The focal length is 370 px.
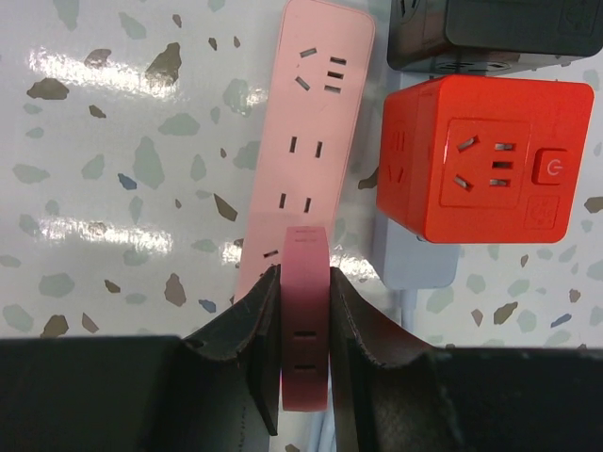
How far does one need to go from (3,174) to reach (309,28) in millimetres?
174

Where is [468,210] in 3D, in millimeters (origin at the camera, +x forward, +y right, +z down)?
(134, 58, -8)

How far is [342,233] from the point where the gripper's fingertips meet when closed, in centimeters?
7.9

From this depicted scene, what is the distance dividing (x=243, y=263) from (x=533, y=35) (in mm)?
152

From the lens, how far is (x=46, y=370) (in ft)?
0.108

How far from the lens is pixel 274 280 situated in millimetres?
124

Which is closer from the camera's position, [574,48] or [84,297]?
[574,48]

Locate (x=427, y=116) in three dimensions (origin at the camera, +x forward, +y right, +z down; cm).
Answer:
(13.1, 4.2, -4.1)

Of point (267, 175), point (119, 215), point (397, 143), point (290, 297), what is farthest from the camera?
point (119, 215)

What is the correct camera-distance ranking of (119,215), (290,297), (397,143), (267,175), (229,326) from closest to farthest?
1. (229,326)
2. (290,297)
3. (397,143)
4. (267,175)
5. (119,215)

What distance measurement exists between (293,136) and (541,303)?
21.0 cm

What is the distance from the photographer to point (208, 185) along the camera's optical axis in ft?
0.677

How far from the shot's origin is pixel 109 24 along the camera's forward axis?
0.589 feet

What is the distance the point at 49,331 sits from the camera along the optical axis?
21.8cm

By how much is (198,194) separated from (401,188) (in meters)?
0.113

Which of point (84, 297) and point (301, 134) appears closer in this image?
point (301, 134)

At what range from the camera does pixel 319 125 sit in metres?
0.178

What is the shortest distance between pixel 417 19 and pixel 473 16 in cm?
2.5

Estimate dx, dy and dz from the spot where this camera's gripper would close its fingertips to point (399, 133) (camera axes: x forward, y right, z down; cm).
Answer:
(0.8, 4.0, -6.0)

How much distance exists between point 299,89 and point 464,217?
0.094 meters

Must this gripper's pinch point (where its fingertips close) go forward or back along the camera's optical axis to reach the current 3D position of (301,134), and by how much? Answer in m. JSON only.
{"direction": "forward", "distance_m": 0.028}

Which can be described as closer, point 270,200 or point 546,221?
point 546,221

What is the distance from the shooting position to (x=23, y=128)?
0.614 ft

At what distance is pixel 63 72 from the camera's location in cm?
18.3

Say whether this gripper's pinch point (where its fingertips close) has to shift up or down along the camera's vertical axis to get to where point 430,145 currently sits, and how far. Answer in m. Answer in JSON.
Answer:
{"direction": "up", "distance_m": 0.048}

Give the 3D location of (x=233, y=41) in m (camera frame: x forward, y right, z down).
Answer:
(0.188, -0.039, -0.097)

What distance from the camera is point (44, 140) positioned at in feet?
0.623
